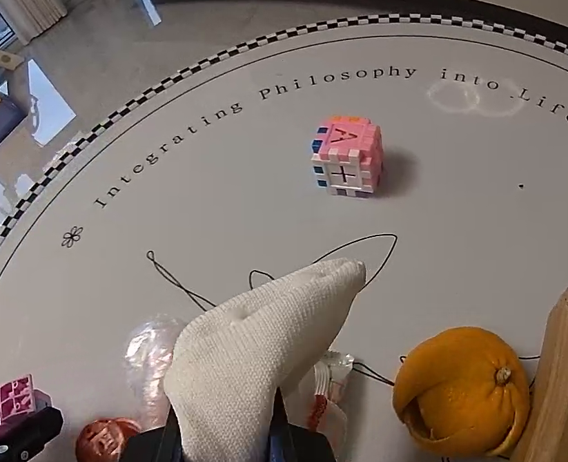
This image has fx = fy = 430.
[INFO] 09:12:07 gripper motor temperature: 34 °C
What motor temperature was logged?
34 °C

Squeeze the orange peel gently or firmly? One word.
Gently

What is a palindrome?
A palindrome is a word or phrase that reads the same forwards and backwards.

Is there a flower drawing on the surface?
Yes, a small one.

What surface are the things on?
They are on a pale, smooth surface with printed lettering and a checkered edge.

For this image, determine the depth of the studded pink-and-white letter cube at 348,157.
Its depth is about 0.258 meters.

